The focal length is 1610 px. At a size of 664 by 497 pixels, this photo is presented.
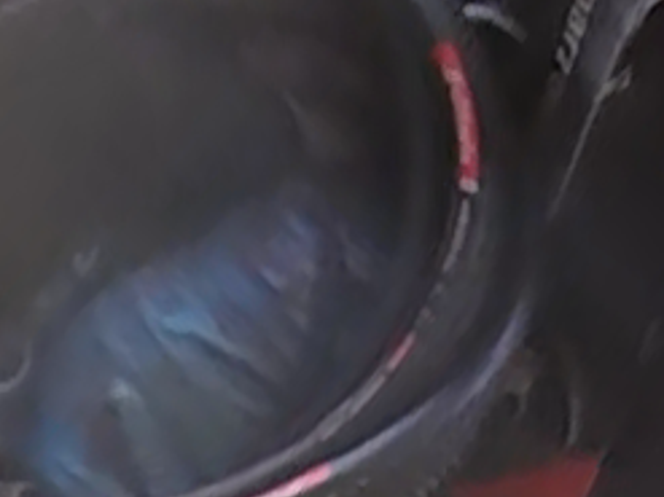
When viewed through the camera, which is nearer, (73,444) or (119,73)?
(73,444)

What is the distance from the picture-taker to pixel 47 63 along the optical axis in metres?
1.583

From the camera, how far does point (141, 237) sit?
1.545 metres

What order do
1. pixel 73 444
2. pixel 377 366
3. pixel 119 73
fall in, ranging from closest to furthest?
pixel 377 366
pixel 73 444
pixel 119 73

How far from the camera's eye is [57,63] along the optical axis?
157.7 cm

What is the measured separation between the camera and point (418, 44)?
4.458 ft

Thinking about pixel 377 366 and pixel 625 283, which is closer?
pixel 377 366

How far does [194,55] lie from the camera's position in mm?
1485

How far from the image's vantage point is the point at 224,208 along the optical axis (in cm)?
147.1

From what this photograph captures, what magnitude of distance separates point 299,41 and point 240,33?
0.061 meters

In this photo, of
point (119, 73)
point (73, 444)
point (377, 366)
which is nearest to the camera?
point (377, 366)

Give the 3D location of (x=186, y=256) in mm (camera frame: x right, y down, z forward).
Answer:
(-133, 7, 1469)

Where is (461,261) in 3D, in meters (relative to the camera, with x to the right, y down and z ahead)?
(0.102, 0.010, 1.285)

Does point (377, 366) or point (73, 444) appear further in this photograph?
point (73, 444)

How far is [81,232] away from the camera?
5.186 feet

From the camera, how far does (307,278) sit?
1389 mm

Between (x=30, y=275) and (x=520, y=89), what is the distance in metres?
0.525

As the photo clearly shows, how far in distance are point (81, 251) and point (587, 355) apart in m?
0.498

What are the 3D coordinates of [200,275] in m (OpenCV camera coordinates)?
(-0.118, 0.024, 1.441)

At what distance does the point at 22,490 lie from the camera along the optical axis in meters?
1.331

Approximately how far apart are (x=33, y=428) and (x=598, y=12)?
61.1cm

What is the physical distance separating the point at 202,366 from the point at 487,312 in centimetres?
26.7

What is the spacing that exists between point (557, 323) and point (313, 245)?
0.272 metres
